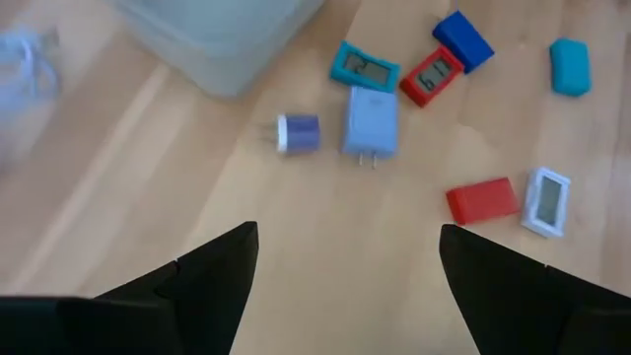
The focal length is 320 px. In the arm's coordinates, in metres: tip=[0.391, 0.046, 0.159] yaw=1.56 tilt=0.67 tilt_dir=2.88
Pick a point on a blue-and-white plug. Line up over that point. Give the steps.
Blue-and-white plug: pixel (299, 132)
Going straight down, the gripper lands at: (293, 261)
Gap right in the image ≈ -0.001 m
Gap up in the image ≈ 0.101 m
Image right, in the arm's axes = (cos(yaw), sin(yaw)) = (cos(1.56), sin(1.56)) = (0.011, 1.000)
Image up, in the arm's axes = (-sin(yaw), cos(yaw)) = (-1.000, 0.011)
Move = gap right × image right + gap up × image up = -0.001 × (0.011, 1.000) + 0.101 × (-1.000, 0.011) = (-0.101, 0.000) m
Target = tip + move = (0.391, 0.046) + (-0.101, 0.000) = (0.290, 0.046) m
Length of the move = √((-0.101)² + 0.000²) = 0.101 m
Lined up to begin with (within 0.02 m)? 0.101 ≥ 0.02, so no
